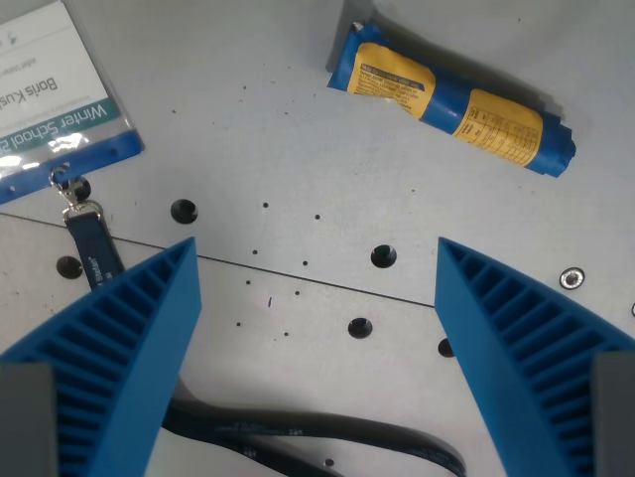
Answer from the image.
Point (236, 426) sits 0.48 meters from the camera.
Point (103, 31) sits 0.36 meters from the camera.
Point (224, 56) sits 0.37 meters from the camera.
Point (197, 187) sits 0.40 meters from the camera.
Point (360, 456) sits 0.50 meters from the camera.
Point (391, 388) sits 0.48 meters from the camera.
